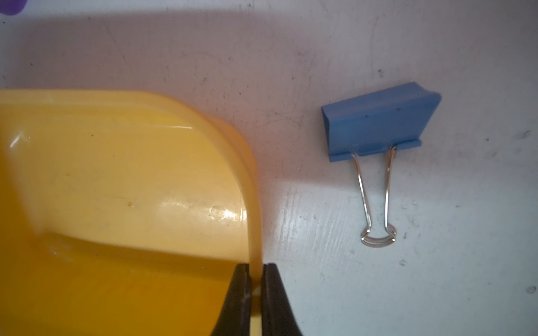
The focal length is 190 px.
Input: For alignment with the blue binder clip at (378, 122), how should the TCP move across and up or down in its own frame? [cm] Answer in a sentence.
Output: The alignment correction needed for the blue binder clip at (378, 122) in the gripper's own frame is 6.0 cm to the right and 6.3 cm up.
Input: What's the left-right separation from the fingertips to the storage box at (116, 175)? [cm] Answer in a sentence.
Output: The left/right gap between the gripper fingers and the storage box at (116, 175) measures 12.3 cm to the left.
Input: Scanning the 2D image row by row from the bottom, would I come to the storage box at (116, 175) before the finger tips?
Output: No.
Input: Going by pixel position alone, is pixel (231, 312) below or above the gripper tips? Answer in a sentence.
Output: Pixel (231, 312) appears below the gripper tips in the picture.
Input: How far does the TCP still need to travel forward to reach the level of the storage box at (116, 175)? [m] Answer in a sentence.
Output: Depth-wise, along the approach, the storage box at (116, 175) lies in front of the fingers by 0.075 m.
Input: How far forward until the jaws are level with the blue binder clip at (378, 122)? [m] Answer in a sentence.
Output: The axial distance from the jaws to the blue binder clip at (378, 122) is 0.037 m.
